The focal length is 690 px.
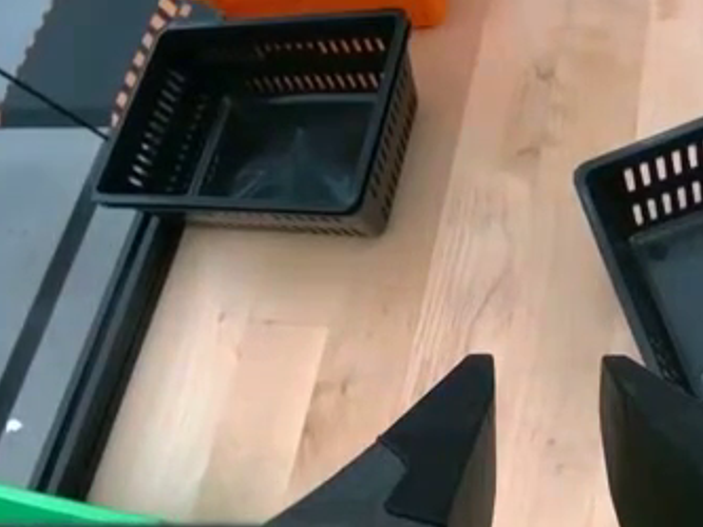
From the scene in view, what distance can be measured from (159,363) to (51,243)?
1491 millimetres

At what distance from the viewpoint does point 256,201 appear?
0.34 meters

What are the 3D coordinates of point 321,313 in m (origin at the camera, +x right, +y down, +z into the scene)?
(-0.013, 0.026, 0.362)

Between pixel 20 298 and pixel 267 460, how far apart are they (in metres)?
1.56

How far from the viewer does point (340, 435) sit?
329 mm

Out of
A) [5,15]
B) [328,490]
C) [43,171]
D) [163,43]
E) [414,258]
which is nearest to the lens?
[328,490]

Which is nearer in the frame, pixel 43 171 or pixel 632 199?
pixel 632 199

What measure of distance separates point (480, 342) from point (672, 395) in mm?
235

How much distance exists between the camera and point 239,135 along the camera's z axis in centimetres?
43.5

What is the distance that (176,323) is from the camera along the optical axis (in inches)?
15.74

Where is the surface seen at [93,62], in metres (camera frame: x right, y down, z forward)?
(-0.677, -0.544, 2.016)

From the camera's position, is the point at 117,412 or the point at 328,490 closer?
the point at 328,490

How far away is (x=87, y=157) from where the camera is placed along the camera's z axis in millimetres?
1851

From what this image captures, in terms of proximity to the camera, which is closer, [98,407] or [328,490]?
[328,490]

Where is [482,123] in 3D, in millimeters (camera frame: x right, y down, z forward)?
(72, -76, 367)

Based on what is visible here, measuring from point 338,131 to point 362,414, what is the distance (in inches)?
6.50

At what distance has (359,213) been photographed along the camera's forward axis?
0.32 meters

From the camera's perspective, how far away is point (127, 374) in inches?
15.51

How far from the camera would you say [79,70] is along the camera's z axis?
6.640 feet

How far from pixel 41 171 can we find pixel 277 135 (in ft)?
5.41

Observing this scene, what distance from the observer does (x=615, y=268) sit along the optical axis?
248mm

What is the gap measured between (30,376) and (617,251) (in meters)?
1.57

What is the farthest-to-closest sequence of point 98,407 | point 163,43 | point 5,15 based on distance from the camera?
1. point 5,15
2. point 163,43
3. point 98,407
